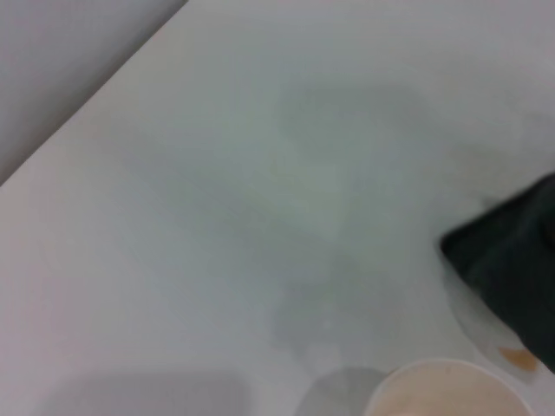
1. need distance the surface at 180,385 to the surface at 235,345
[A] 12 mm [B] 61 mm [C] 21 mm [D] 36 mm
D
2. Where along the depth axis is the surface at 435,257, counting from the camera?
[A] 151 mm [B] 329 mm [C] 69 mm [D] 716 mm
B
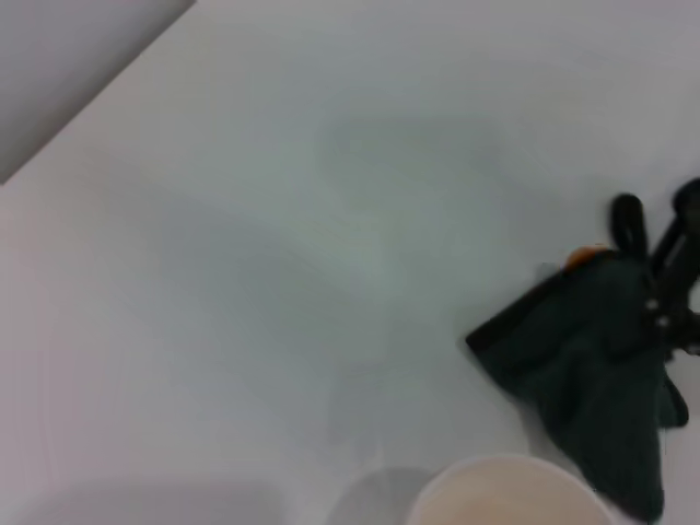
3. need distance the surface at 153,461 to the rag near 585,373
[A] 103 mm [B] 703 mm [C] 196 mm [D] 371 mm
C
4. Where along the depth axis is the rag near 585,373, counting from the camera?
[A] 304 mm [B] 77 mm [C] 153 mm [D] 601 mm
A
